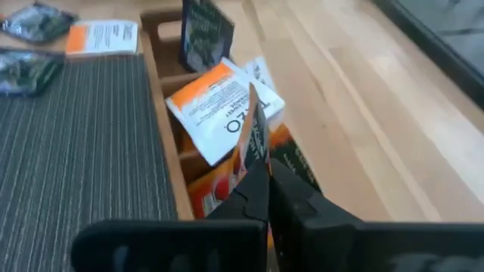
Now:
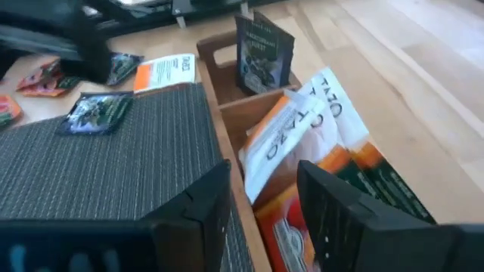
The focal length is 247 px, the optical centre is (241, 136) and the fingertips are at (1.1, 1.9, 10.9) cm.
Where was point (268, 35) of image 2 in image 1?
[212, 18]
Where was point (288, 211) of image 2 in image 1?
[216, 186]
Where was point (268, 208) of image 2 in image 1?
[199, 182]
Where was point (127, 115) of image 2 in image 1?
[56, 80]
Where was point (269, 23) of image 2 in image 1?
[213, 7]
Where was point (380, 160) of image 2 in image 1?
[289, 139]
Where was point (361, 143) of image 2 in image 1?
[277, 124]
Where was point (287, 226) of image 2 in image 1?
[214, 199]
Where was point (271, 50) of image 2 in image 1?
[213, 32]
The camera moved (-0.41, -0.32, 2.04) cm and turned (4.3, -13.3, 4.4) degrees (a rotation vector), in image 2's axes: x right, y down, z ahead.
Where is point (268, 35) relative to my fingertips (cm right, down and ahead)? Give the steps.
Match in image 1: (212, 18)
Lens distortion: small
With the camera's turn undone = (212, 18) rotated by (-4.3, 13.3, -4.4) degrees = (262, 41)
Disparity in x = 262 - 268 = -6 px, too small to triangulate
Depth ~ 20.4 cm
Right of the camera = (x - centre x) * depth / focal length = (268 - 241) * 20.4 / 247 = 2.2 cm
Down from the camera = (y - centre y) * depth / focal length = (35 - 136) * 20.4 / 247 = -8.3 cm
Offset = (right, down, depth) - fingertips = (2.2, -8.3, 20.4) - (1.1, 1.9, 10.9) = (1.1, -10.2, 9.5) cm
Between the fingers? no
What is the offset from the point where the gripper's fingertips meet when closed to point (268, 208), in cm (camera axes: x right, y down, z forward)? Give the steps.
Match in image 1: (199, 182)
Lens distortion: small
With the camera's turn undone = (199, 182) rotated by (-4.3, 13.3, -4.4) degrees = (261, 202)
Disparity in x = 261 - 268 = -7 px, too small to triangulate
Depth ~ 16.6 cm
Right of the camera = (x - centre x) * depth / focal length = (268 - 241) * 16.6 / 247 = 1.8 cm
Down from the camera = (y - centre y) * depth / focal length = (208 - 136) * 16.6 / 247 = 4.8 cm
Offset = (right, down, depth) - fingertips = (1.8, 4.8, 16.6) - (1.1, 1.9, 10.9) = (0.7, 2.9, 5.7) cm
Between the fingers? no
